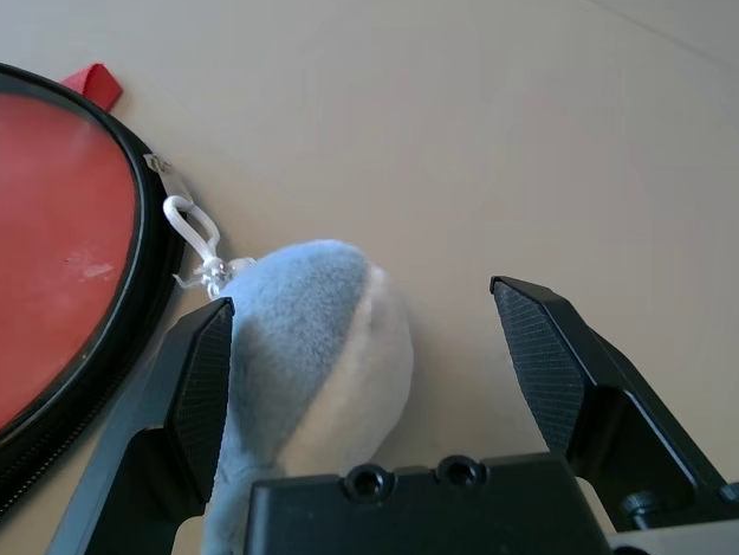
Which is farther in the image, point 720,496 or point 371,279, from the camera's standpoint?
point 371,279

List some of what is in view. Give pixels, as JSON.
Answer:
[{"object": "small white clip", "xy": [193, 236]}]

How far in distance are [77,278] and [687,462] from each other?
20.9 cm

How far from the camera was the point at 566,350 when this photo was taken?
9.0cm

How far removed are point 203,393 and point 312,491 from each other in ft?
0.14

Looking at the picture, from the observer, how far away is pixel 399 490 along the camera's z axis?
61mm

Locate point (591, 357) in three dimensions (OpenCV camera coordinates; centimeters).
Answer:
(4.2, 1.5, 8.7)

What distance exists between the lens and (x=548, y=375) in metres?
0.10

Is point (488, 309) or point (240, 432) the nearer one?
point (240, 432)

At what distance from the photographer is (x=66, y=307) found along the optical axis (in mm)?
185

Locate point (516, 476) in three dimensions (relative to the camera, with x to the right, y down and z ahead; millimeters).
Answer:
(20, 26, 62)

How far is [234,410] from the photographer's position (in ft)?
0.40

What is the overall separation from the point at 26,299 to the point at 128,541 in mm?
157

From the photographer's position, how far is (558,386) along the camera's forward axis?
0.09 m

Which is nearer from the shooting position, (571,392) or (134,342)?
(571,392)

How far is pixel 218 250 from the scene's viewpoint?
21.1 cm

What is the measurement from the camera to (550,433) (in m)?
0.10

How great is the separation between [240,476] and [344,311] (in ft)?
0.16
